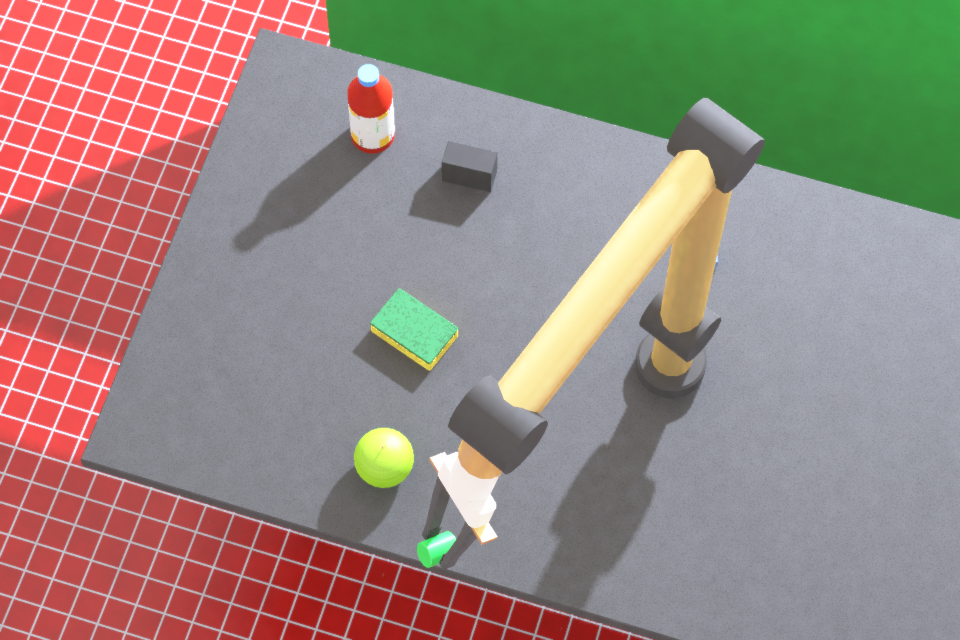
I'm trying to tell which is farther from the camera, the bottle at <371, 110> or the cylinder at <434, 548>.
The bottle.
20 ft: is the box at <469, 166> farther than that from the camera? Yes or no?
No.
Tell me if the sponge at <414, 329> is nearer to the camera than 20 ft. Yes or no?
Yes.
For this image, is the camera closer to pixel <427, 365> or not, when compared with pixel <510, 457>? Yes or no?
No.
